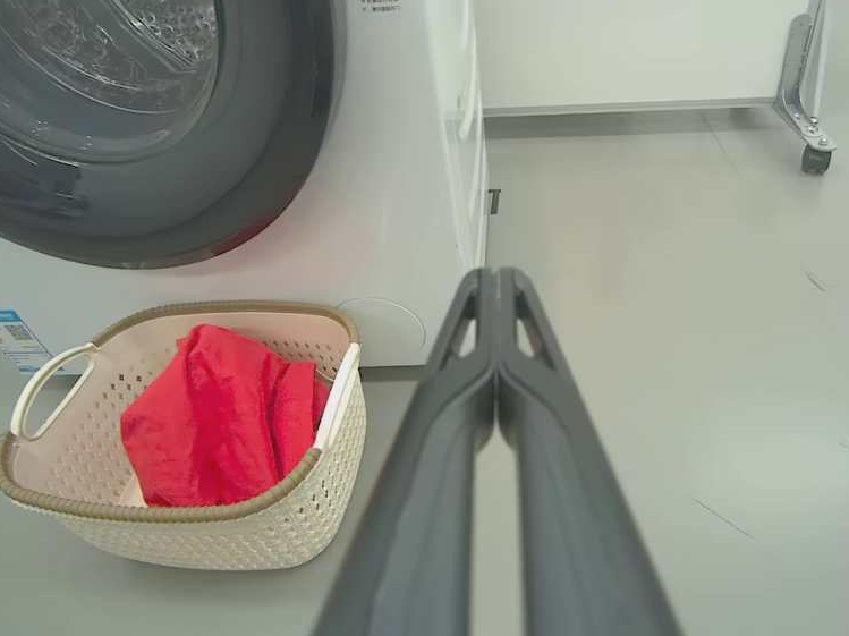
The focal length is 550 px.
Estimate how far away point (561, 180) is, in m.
1.054
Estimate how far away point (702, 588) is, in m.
0.479
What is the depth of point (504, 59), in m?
1.102
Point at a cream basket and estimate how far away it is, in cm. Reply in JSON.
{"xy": [201, 531], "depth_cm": 45.3}
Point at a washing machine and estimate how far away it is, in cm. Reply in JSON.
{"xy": [416, 110], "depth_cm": 47.3}
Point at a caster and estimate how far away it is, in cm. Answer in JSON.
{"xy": [812, 157], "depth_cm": 98.1}
